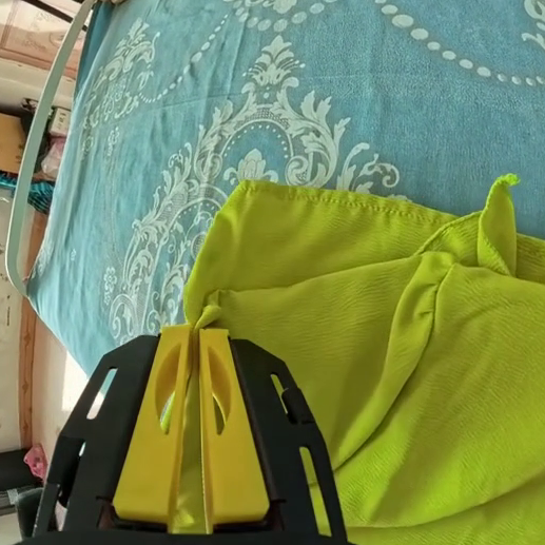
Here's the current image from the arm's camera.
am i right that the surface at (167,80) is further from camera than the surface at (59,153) no
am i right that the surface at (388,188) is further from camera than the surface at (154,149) no
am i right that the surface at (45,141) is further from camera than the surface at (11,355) no
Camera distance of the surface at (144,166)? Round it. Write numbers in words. forty-seven centimetres
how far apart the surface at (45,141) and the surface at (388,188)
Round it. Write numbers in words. two hundred seventy-two centimetres
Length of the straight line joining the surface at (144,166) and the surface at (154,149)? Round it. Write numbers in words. three centimetres
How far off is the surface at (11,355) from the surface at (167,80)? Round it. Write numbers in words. three hundred eighty-nine centimetres
